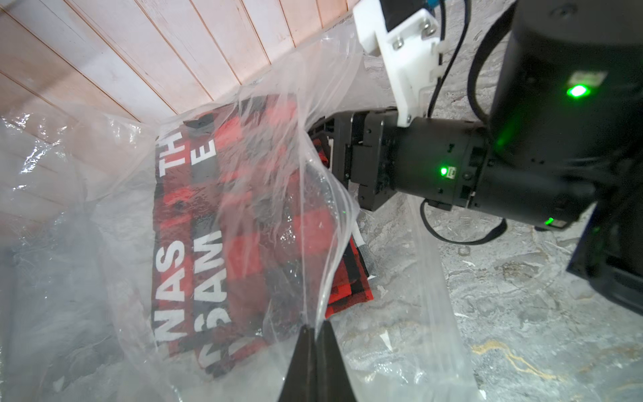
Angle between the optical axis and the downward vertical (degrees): 24°
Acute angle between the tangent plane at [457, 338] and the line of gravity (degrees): 90°
